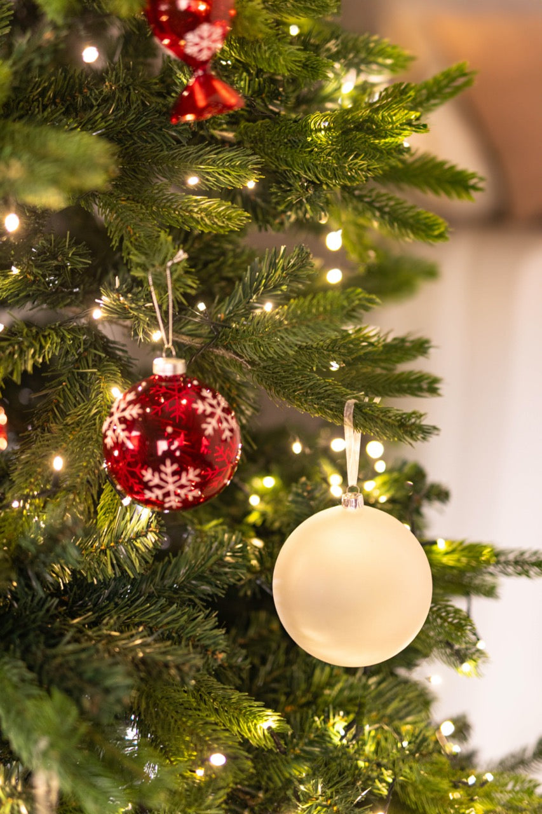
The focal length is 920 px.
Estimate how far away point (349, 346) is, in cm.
63.1
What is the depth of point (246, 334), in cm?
59.2
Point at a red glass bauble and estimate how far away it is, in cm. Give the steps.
Location: (171, 439)
Opposite edges: (164, 358), (174, 509)
Span in pixels = √((174 - 164)² + (509 - 358)²) = 151 px
Physical span ≈ 9.0 cm
Depth = focal length × physical span / span in pixels = 920 × 9.0 / 151 = 54.8 cm
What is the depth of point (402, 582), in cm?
58.3
